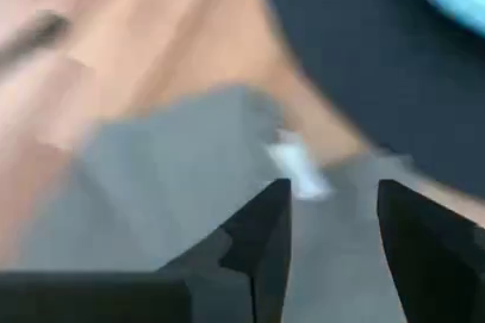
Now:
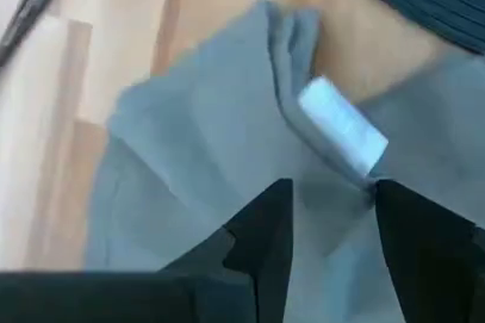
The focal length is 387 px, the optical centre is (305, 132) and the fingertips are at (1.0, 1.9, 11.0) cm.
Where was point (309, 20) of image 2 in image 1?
[271, 107]
